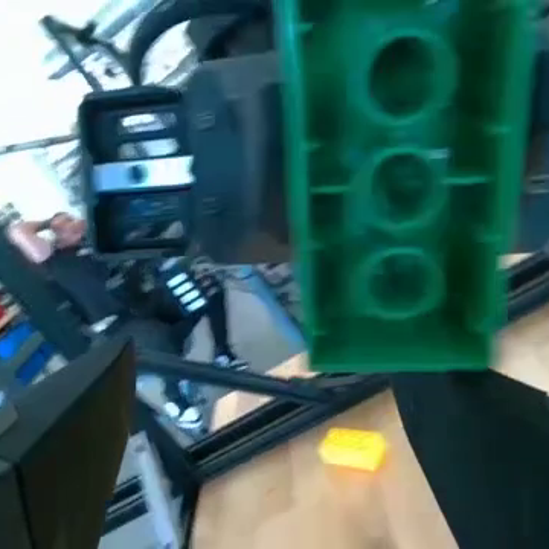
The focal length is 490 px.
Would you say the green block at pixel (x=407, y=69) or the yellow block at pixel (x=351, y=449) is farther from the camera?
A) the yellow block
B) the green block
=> A
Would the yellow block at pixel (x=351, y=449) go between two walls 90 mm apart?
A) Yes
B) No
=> A
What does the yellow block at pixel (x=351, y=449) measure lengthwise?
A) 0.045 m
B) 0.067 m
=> B
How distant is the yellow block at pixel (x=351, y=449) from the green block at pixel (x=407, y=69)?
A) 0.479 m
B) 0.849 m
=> A
